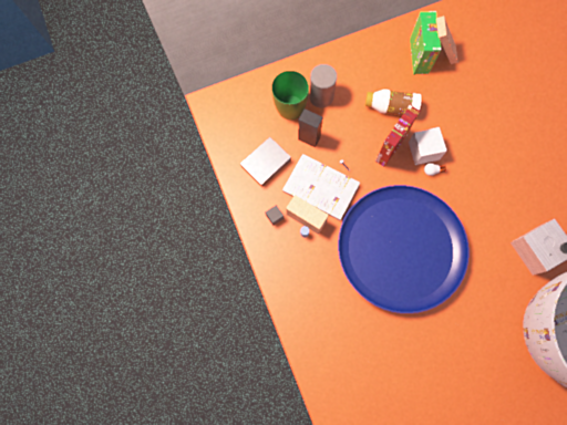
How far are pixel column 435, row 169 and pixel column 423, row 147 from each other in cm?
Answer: 5.5 cm
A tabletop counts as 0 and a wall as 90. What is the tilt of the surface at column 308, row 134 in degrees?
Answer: 90°
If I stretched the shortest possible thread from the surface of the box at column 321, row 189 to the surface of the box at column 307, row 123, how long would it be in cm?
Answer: 2.8 cm
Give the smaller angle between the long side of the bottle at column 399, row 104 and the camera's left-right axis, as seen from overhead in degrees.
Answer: 9°
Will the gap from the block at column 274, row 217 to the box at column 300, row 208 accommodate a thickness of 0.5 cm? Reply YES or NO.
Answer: YES
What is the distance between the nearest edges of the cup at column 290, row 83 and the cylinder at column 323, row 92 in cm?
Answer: 0.8 cm
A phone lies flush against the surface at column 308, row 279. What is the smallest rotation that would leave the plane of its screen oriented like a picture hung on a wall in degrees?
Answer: 90°
